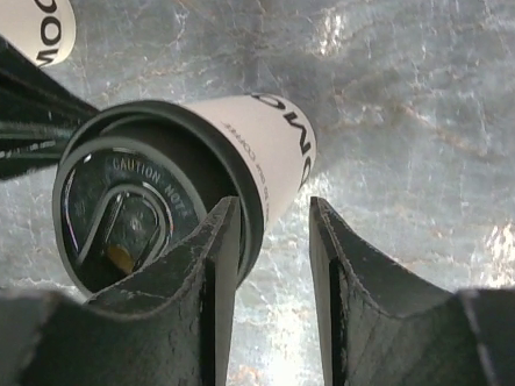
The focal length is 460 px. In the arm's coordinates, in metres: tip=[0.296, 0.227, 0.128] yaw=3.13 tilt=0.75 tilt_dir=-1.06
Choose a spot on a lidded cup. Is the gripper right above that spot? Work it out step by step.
Lidded cup: pixel (247, 136)
Where the gripper would land: (364, 135)
Offset right in the picture: about -0.024 m
Offset up in the picture: about 0.016 m
Picture right, in the arm's axes = (cos(yaw), sin(yaw)) = (cos(3.13), sin(3.13)) = (-1.000, 0.012)
Picture up, in the arm's axes = (-sin(yaw), cos(yaw)) = (-0.012, -1.000)
Move = offset right * picture right + offset up * picture up = -0.024 * (-1.000, 0.012) + 0.016 * (-0.012, -1.000) = (0.024, -0.016) m
Target = tip + move = (0.296, 0.227) + (0.024, -0.016) = (0.320, 0.211) m
Length of the move = sqrt(0.024^2 + (-0.016)^2) = 0.029 m
Lined up (within 0.02 m)? 0.029 >= 0.02, so no
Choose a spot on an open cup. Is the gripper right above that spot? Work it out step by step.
Open cup: pixel (27, 15)
Where the gripper would land: (364, 135)
Offset right in the picture: about -0.202 m
Offset up in the picture: about 0.067 m
Picture right, in the arm's axes = (cos(yaw), sin(yaw)) = (cos(3.13), sin(3.13)) = (-1.000, 0.012)
Picture up, in the arm's axes = (-sin(yaw), cos(yaw)) = (-0.012, -1.000)
Move = offset right * picture right + offset up * picture up = -0.202 * (-1.000, 0.012) + 0.067 * (-0.012, -1.000) = (0.201, -0.069) m
Target = tip + move = (0.296, 0.227) + (0.201, -0.069) = (0.497, 0.158) m
Length of the move = sqrt(0.201^2 + (-0.069)^2) = 0.213 m
Lined up (within 0.02 m)? 0.213 >= 0.02, so no
